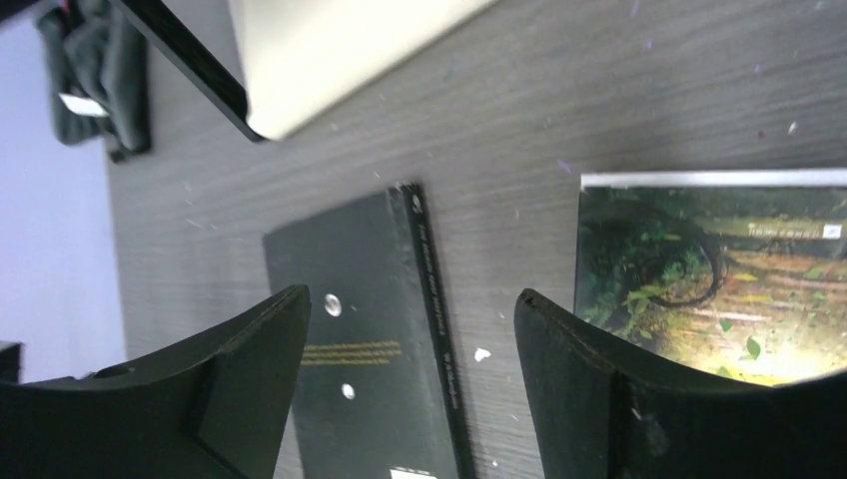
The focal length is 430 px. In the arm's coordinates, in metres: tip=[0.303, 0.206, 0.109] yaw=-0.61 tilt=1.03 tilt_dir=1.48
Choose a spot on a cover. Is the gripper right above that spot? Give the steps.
Cover: at (713, 248)
Going straight down, the gripper lands at: (528, 274)
Error right in the picture ≈ 0.082 m
Error up in the picture ≈ 0.016 m
Picture right, in the arm's axes = (cos(yaw), sin(yaw)) = (cos(-0.61), sin(-0.61)) = (0.820, -0.573)
Picture up, in the arm's axes = (-sin(yaw), cos(yaw)) = (0.573, 0.820)
Move = error right · picture right + error up · picture up = 0.082 · (0.820, -0.573) + 0.016 · (0.573, 0.820) = (0.076, -0.034) m
Target = tip + move = (0.303, 0.206) + (0.076, -0.034) = (0.379, 0.172) m
Distance to move = √(0.076² + (-0.034)²) = 0.083 m
Lined up (within 0.02 m)? 0.083 ≥ 0.02, so no
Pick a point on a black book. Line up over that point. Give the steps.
Black book: at (381, 424)
Going straight down, the gripper lands at: (528, 274)
Error right in the picture ≈ -0.091 m
Error up in the picture ≈ -0.100 m
Picture right, in the arm's axes = (cos(yaw), sin(yaw)) = (cos(-0.61), sin(-0.61)) = (0.820, -0.573)
Picture up, in the arm's axes = (-sin(yaw), cos(yaw)) = (0.573, 0.820)
Move = error right · picture right + error up · picture up = -0.091 · (0.820, -0.573) + (-0.100) · (0.573, 0.820) = (-0.132, -0.030) m
Target = tip + move = (0.303, 0.206) + (-0.132, -0.030) = (0.171, 0.176) m
Distance to move = √((-0.132)² + (-0.030)²) = 0.135 m
Lined up before moving (within 0.02 m)? 0.135 ≥ 0.02, so no
